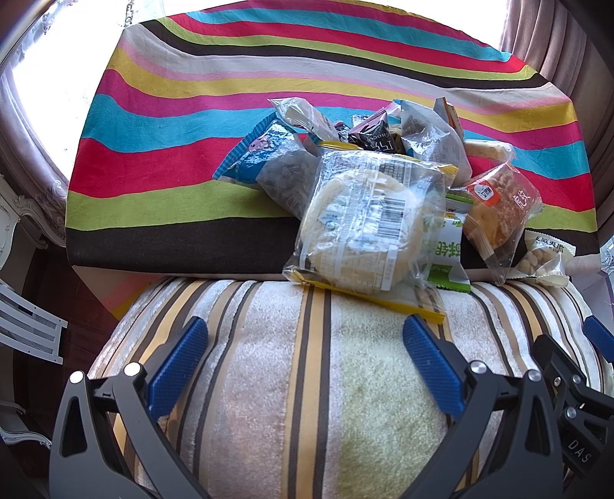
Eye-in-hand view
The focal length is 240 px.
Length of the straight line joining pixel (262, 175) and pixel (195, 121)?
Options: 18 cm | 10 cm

18 cm

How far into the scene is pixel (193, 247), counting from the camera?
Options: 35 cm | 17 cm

17 cm

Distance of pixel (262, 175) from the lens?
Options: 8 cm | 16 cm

16 cm

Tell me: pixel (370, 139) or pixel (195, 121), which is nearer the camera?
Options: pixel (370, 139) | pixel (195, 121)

pixel (370, 139)

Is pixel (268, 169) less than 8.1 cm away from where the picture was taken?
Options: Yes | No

No

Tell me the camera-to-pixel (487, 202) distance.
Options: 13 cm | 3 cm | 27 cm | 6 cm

13 cm

